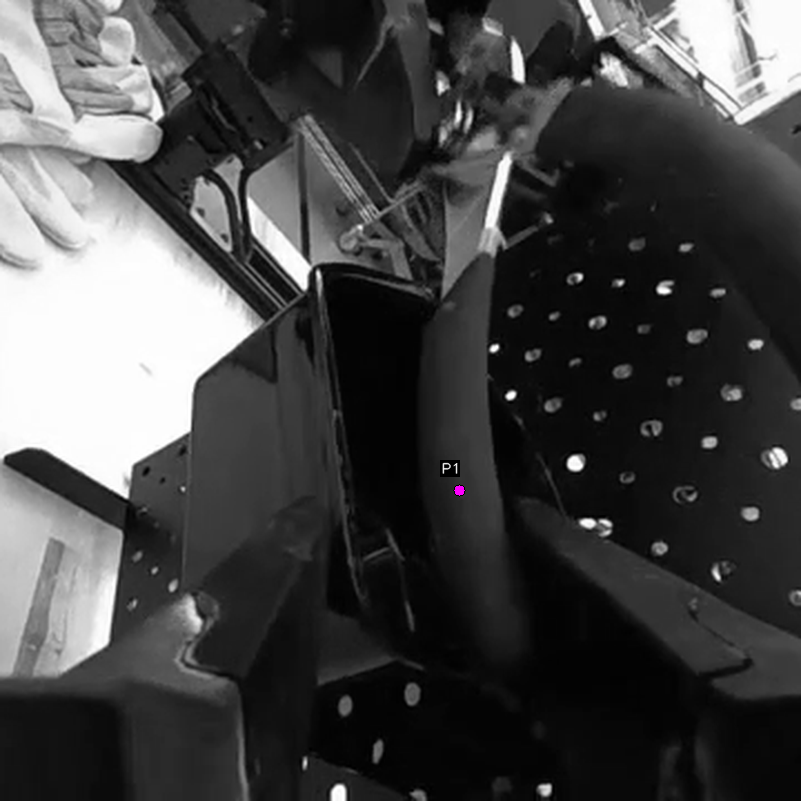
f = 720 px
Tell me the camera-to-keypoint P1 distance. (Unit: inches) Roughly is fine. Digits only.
4
